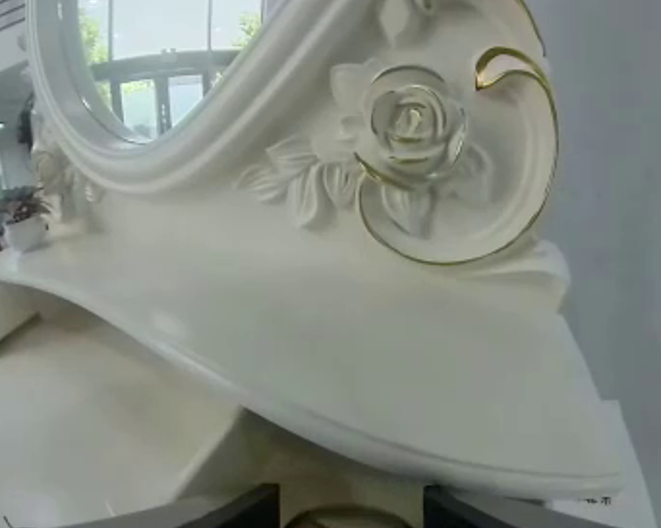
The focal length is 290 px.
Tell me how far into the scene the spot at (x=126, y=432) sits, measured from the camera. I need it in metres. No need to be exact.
0.18
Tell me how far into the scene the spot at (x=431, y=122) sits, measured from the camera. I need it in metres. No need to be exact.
0.15
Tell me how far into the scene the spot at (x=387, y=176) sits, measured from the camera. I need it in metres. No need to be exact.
0.17
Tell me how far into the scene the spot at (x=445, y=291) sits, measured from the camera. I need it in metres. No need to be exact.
0.19
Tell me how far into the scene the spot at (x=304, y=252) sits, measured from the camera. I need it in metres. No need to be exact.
0.24
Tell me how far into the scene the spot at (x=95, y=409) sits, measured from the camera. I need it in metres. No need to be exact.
0.20
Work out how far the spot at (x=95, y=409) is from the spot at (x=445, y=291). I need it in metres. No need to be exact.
0.30
